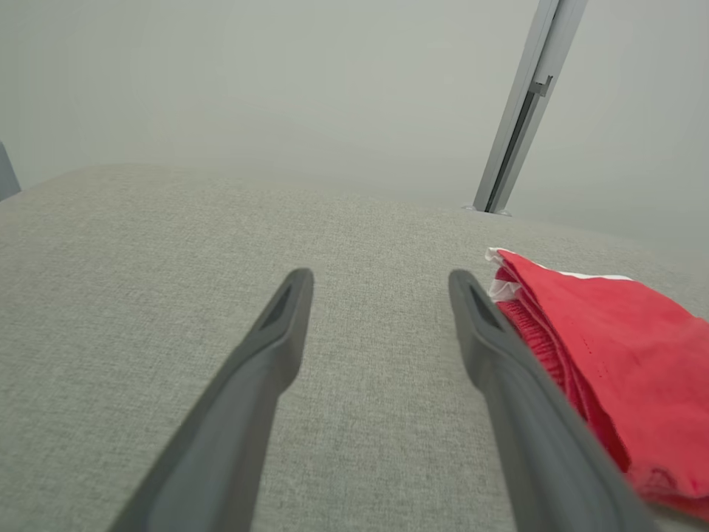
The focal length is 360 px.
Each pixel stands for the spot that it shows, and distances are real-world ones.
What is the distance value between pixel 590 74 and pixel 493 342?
2.324ft

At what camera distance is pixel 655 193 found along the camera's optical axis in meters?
0.660

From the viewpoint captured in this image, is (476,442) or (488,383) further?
(476,442)

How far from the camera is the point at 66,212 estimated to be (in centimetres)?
33.6

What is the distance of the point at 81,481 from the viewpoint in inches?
6.44

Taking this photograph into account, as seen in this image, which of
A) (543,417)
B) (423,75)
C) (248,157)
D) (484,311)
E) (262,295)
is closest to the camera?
(543,417)

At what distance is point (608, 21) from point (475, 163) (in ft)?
0.998

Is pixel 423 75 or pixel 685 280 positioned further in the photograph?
pixel 423 75

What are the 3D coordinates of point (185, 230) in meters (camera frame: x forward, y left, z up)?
(0.320, 0.142, 0.030)

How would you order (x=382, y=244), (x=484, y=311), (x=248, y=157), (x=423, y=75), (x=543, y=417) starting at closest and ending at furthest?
(x=543, y=417) < (x=484, y=311) < (x=382, y=244) < (x=423, y=75) < (x=248, y=157)

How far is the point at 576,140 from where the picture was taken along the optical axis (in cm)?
63.0

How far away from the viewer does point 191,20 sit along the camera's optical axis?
592 mm

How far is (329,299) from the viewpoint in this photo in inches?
10.19

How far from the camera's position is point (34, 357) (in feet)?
0.686

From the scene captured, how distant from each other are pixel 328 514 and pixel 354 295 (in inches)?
5.40

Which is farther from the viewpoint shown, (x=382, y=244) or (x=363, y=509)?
(x=382, y=244)

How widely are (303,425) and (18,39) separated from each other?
0.853 metres

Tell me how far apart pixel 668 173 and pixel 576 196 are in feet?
0.580

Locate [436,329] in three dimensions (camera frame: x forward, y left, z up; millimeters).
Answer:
(243, -56, -43)

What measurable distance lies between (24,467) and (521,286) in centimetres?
26.2

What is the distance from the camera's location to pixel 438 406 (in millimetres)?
198

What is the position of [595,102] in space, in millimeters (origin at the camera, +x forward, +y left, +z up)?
(590, -428, 292)

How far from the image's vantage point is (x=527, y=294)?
0.681ft
